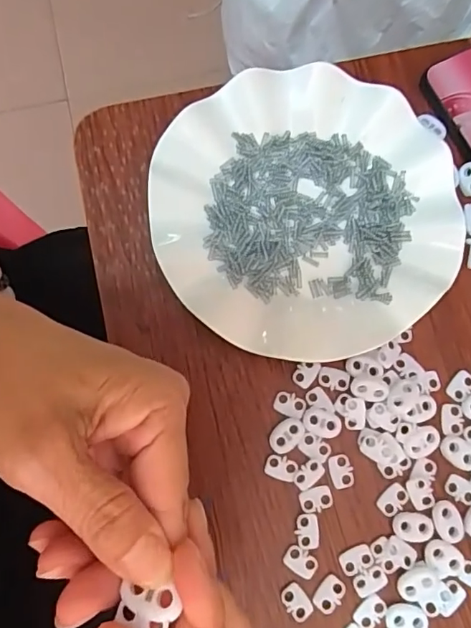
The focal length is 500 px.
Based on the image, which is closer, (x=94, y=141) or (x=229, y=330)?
(x=229, y=330)

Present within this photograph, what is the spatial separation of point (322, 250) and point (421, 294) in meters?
0.066

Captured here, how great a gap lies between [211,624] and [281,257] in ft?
0.667

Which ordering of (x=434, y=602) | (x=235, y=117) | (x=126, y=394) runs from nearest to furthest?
(x=126, y=394)
(x=434, y=602)
(x=235, y=117)

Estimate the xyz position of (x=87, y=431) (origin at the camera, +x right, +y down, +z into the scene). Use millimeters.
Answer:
(-51, 40, 172)

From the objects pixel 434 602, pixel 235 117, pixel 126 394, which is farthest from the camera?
pixel 235 117

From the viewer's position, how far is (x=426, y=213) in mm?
306

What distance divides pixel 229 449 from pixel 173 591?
0.130 metres

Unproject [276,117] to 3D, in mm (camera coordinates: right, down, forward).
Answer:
(27, -128, 320)

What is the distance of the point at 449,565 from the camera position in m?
0.279

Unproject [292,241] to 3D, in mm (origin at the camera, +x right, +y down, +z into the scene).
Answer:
(36, -46, 312)

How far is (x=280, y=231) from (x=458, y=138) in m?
0.137

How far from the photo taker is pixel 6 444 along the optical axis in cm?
15.3

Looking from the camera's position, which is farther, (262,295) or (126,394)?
(262,295)

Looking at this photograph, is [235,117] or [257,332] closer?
[257,332]

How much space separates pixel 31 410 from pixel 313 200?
0.224m

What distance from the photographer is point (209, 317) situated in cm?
28.4

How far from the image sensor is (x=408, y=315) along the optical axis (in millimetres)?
289

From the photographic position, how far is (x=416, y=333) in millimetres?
306

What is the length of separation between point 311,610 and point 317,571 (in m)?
0.020

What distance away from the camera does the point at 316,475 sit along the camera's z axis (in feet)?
0.955

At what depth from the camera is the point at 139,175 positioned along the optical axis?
330 mm

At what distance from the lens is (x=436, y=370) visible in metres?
0.303
